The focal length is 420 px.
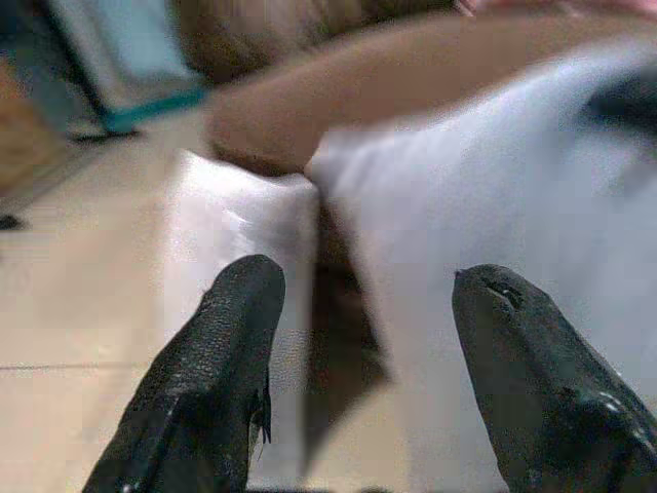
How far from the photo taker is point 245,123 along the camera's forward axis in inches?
19.90

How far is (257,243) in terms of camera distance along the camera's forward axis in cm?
40.6

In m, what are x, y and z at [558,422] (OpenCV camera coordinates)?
(0.033, 0.026, 0.061)

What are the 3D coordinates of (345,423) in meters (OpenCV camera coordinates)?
(0.013, 0.248, 0.587)

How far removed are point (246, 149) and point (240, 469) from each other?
464mm

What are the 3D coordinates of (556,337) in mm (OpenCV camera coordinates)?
(36, 15, 68)

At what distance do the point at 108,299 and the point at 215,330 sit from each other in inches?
38.22

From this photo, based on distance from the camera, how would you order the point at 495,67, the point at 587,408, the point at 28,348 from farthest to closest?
the point at 28,348
the point at 495,67
the point at 587,408

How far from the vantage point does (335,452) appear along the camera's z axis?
1.832ft

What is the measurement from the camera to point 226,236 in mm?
414

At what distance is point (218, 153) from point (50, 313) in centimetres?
65.2

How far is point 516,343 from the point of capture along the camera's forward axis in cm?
7.2

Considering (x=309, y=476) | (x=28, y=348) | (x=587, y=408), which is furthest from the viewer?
(x=28, y=348)

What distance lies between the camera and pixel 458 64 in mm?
426

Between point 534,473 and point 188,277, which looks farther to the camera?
point 188,277

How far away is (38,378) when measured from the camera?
0.786 metres

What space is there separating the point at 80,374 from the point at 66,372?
35mm

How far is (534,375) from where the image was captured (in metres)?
0.066

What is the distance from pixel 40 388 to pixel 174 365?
2.998ft

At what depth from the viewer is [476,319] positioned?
0.088 metres

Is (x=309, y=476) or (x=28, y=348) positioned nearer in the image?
(x=309, y=476)

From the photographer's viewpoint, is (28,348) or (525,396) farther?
(28,348)
